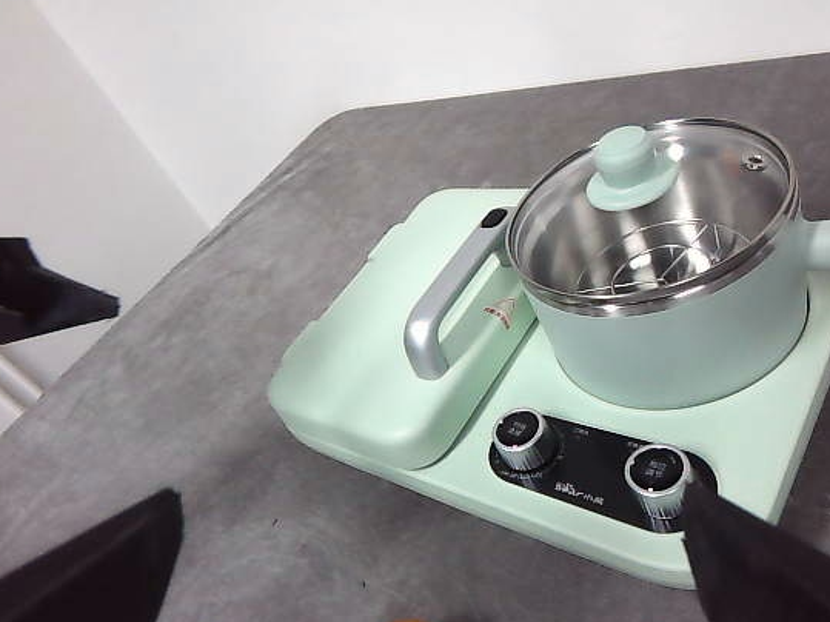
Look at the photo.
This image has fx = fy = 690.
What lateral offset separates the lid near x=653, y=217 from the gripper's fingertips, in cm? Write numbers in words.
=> Right by thirteen centimetres
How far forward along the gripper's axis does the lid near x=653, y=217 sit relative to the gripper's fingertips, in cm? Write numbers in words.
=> Thirty centimetres
